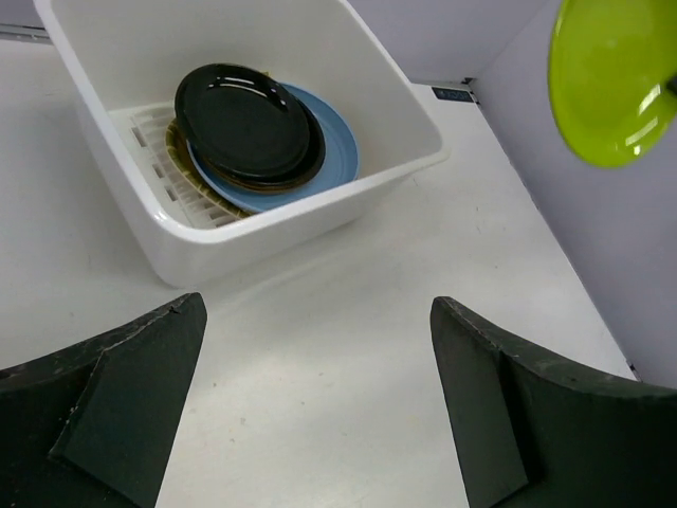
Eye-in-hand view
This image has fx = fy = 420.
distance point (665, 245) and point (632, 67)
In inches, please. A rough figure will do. 20 inches.
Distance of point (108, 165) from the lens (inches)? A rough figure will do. 15 inches.
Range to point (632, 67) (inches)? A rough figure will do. 13 inches.
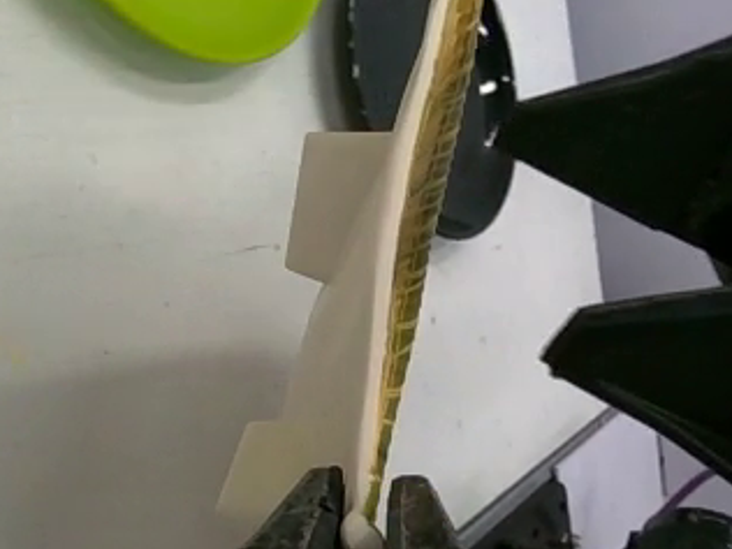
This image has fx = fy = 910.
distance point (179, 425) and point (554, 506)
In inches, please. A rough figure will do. 12 inches.
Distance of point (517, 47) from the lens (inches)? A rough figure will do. 21 inches.
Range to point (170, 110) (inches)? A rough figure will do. 12 inches.
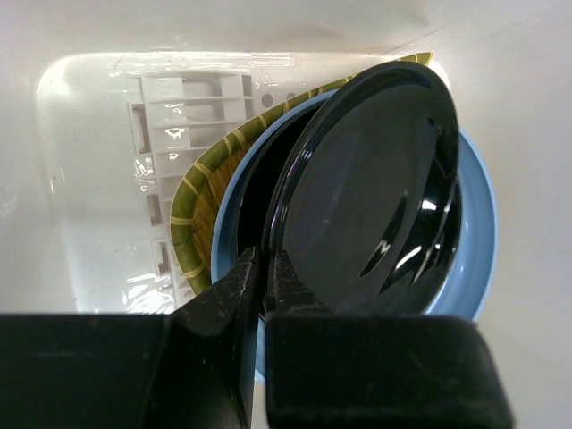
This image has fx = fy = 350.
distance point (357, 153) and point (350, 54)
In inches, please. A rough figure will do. 5 inches.
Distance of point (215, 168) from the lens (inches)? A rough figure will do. 7 inches.
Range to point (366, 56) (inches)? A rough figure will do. 10 inches.
